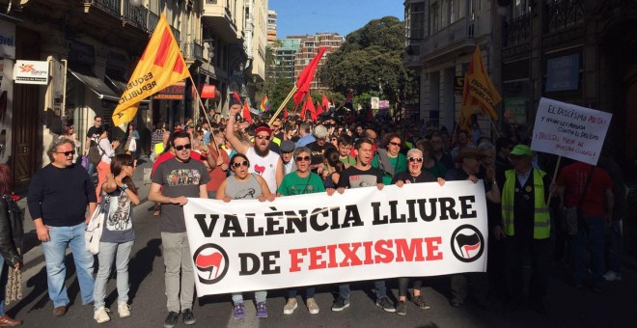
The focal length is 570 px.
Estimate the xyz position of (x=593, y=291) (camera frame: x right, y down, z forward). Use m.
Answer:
(3.04, 1.41, 6.36)

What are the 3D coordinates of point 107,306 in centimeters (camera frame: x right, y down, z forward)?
(-212, 143, 579)

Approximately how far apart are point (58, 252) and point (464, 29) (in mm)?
22780

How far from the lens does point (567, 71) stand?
1680cm

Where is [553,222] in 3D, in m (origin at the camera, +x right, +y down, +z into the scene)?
(3.31, 0.82, 8.10)

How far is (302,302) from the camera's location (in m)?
5.94

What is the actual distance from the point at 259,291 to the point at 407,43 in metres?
34.9

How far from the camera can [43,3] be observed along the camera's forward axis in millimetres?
14359

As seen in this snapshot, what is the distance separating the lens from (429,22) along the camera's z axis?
112 feet

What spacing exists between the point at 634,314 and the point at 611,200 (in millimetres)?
1376

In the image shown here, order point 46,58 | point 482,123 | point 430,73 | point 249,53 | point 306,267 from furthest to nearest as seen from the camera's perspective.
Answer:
1. point 249,53
2. point 430,73
3. point 482,123
4. point 46,58
5. point 306,267

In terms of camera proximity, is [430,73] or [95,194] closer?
[95,194]

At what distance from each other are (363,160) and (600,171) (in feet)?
9.41

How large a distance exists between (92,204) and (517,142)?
7.08 meters

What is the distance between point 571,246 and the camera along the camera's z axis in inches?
267

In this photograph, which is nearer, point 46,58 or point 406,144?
point 406,144

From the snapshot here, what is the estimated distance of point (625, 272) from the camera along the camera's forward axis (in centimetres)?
722

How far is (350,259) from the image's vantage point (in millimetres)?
5625

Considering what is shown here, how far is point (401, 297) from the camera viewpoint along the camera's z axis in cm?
564

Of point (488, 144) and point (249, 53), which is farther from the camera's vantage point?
point (249, 53)

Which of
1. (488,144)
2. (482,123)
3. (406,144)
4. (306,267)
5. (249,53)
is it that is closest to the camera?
(306,267)

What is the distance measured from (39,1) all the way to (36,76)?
95.3 inches

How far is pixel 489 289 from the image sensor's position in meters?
6.16
